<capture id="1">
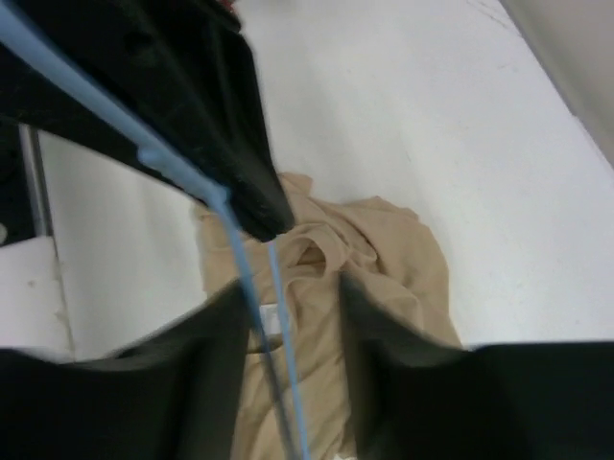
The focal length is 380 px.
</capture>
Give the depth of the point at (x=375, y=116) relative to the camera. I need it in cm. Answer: 50 cm
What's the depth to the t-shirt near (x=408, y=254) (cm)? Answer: 41 cm
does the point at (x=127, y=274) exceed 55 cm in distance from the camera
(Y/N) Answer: N
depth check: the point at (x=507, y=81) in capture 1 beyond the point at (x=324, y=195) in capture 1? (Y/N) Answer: Y
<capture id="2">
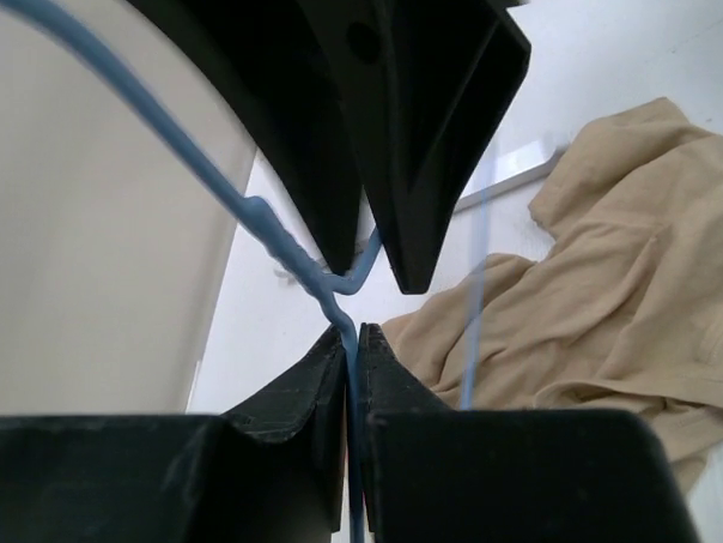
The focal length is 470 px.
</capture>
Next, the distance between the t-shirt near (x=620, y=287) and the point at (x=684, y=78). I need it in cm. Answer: 21 cm
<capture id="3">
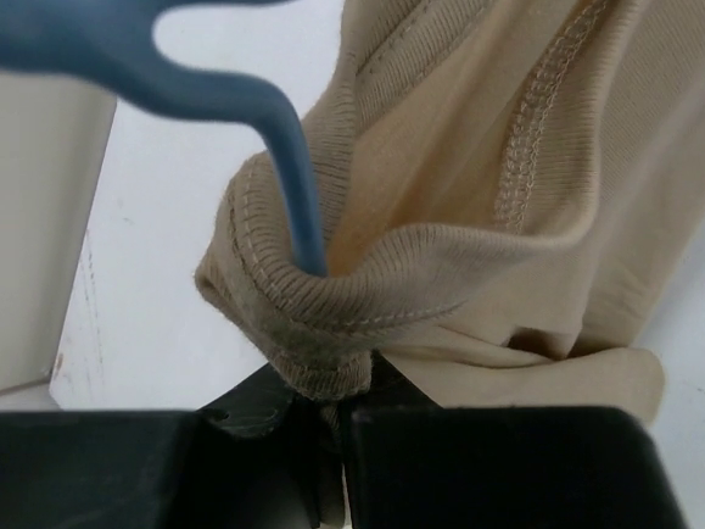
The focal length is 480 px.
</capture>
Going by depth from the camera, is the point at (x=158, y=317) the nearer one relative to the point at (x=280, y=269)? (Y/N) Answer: N
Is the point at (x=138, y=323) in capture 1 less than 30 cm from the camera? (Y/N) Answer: N
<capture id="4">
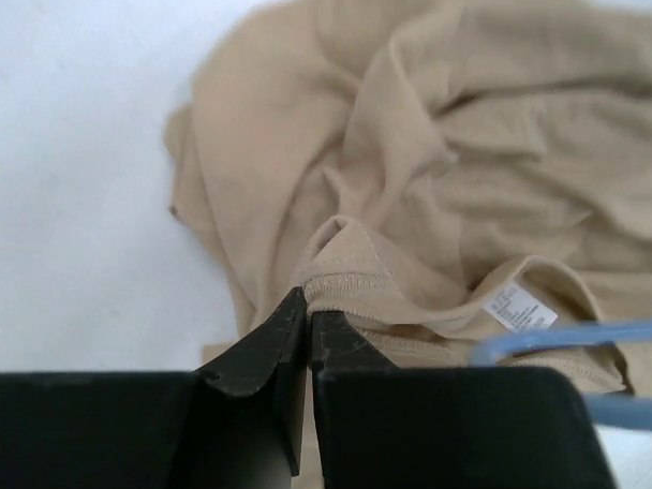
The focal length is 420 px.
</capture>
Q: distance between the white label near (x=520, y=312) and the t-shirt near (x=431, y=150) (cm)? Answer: 10 cm
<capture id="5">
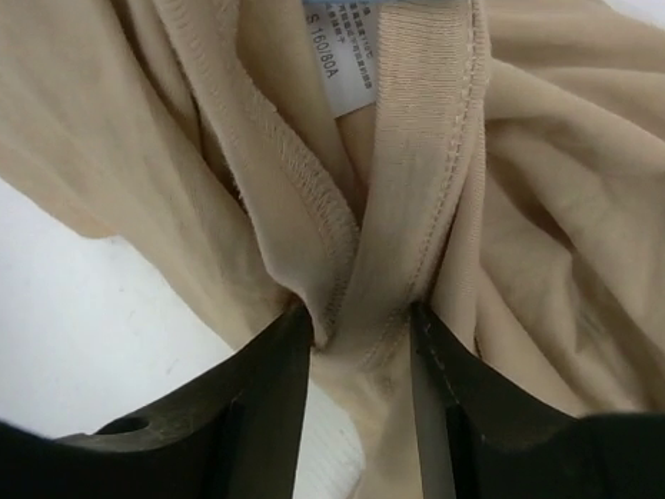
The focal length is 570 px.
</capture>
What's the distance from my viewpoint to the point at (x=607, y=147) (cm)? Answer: 17 cm
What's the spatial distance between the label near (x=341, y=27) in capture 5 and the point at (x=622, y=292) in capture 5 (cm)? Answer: 12 cm
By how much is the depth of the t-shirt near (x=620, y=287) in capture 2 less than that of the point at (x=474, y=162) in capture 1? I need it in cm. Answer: 15 cm
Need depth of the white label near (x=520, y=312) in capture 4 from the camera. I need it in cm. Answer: 21 cm
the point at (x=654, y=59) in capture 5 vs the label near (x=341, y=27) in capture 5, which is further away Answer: the point at (x=654, y=59) in capture 5
